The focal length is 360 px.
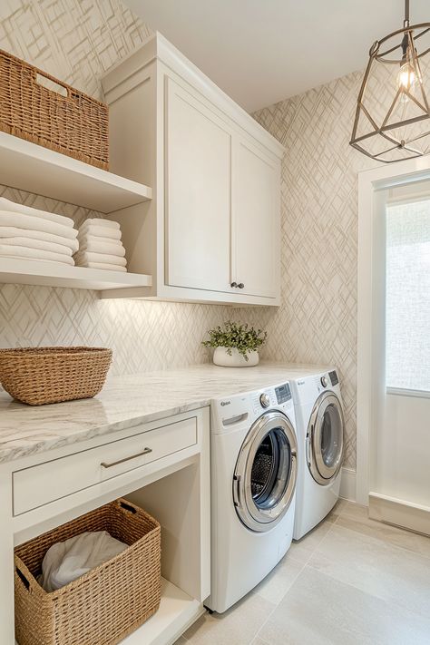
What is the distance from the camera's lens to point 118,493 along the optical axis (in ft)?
3.71

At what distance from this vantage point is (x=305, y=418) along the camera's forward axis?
6.18 feet

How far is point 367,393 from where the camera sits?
227 cm

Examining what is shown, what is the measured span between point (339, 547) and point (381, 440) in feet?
2.33

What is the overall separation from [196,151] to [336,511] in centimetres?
223

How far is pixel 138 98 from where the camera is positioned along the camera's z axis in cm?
169

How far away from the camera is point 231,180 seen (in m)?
2.09

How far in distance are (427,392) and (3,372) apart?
2148mm

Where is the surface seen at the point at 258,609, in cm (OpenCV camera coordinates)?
(18, 117, 147)

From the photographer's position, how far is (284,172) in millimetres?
2658

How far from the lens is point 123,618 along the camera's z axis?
122cm

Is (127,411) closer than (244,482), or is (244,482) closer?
(127,411)

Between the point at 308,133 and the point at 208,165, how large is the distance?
1.05 meters

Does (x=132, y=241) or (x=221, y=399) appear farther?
(x=132, y=241)

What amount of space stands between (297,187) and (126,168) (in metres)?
1.34

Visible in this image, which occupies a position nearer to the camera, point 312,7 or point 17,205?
point 17,205

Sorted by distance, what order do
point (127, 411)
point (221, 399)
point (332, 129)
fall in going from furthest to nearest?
point (332, 129)
point (221, 399)
point (127, 411)

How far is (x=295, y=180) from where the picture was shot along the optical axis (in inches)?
103

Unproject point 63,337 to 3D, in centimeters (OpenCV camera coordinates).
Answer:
(-70, 7, 166)

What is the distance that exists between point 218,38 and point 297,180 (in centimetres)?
98

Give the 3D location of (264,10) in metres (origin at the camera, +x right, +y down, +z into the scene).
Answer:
(0.26, -1.62, 1.88)

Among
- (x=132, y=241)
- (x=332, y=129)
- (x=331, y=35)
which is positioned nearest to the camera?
(x=132, y=241)

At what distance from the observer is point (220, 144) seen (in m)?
2.00
